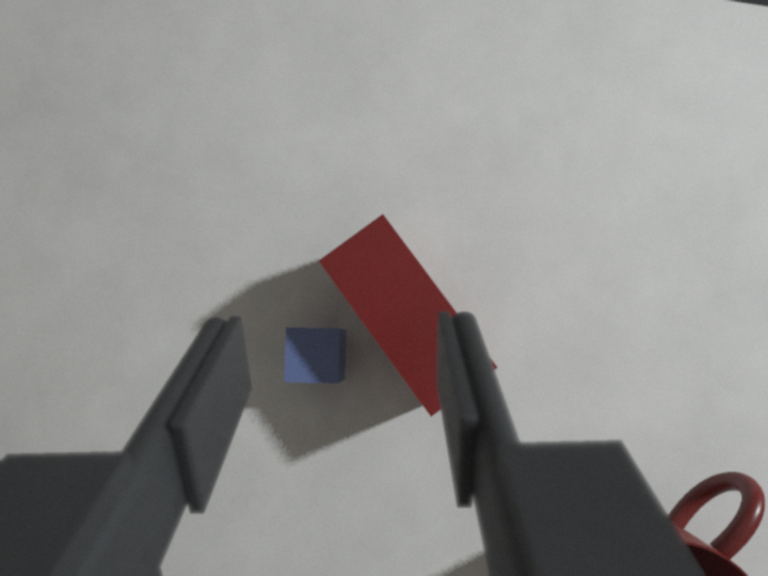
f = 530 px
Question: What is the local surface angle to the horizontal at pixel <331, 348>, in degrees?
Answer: roughly 0°

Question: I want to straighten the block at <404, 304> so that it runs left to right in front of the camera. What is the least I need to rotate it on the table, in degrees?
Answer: roughly 54°

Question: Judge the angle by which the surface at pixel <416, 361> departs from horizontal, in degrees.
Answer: roughly 0°

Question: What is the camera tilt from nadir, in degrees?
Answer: roughly 7°

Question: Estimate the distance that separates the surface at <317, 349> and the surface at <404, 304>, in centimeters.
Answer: roughly 6 cm

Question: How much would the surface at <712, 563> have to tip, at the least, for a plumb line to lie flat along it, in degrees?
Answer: roughly 2°

